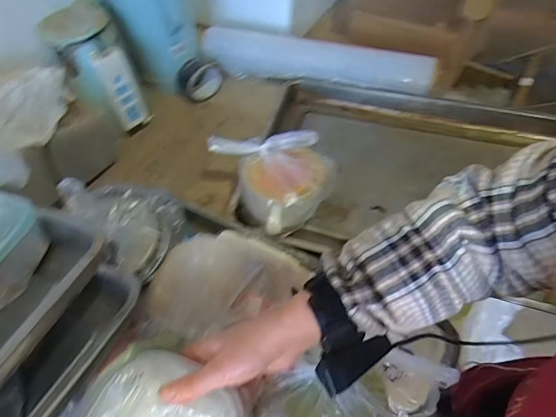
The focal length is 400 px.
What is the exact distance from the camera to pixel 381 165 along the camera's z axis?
0.782 m

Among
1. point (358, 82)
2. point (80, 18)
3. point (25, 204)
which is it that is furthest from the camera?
point (358, 82)

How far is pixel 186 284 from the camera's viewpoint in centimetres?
52.4

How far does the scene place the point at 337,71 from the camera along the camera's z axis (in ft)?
2.773

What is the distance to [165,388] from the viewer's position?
1.118ft

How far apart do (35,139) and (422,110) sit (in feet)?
2.290

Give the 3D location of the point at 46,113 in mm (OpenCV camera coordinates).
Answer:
(-381, -155, 664)

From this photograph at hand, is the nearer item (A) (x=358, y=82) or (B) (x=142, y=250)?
(B) (x=142, y=250)

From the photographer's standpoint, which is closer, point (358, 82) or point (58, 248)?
point (58, 248)

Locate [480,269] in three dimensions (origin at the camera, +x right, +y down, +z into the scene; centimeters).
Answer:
(17.2, 5.2, 34.2)

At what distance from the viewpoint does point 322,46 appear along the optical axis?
84.9 cm

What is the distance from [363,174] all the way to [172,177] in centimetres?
43.7

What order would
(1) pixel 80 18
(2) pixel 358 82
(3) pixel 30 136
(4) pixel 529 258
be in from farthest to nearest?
(2) pixel 358 82 → (1) pixel 80 18 → (3) pixel 30 136 → (4) pixel 529 258

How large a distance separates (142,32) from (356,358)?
77.6 cm

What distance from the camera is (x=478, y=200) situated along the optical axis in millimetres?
346

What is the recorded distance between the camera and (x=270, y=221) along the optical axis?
0.643 m

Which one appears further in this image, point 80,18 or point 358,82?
point 358,82

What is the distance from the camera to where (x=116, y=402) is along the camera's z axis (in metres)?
0.360

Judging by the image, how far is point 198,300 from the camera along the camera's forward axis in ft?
1.696

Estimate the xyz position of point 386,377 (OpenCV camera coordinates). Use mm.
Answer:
(137, 214, 509)

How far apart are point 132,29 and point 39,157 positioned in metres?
0.344

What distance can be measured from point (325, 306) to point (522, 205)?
17.7cm

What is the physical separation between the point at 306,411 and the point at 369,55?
27.13 inches
